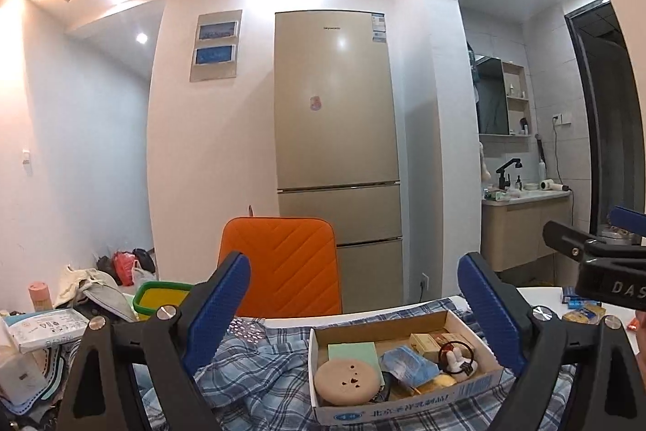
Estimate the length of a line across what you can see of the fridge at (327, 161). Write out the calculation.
Actual size ≈ 51.3 cm
Endpoints: (277, 164), (397, 158)
Apparent size = sqrt((397 - 277)^2 + (164 - 158)^2) = 120 px
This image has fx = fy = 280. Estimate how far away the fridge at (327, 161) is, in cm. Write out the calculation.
Depth = focal length * actual size / apparent size = 280 * 51.3 / 120 = 119.7 cm
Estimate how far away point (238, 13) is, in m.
1.54
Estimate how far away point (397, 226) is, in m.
1.22
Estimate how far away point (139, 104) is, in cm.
272.0
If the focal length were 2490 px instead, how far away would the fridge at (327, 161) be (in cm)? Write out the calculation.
Depth = focal length * actual size / apparent size = 2490 * 51.3 / 120 = 1064.5 cm
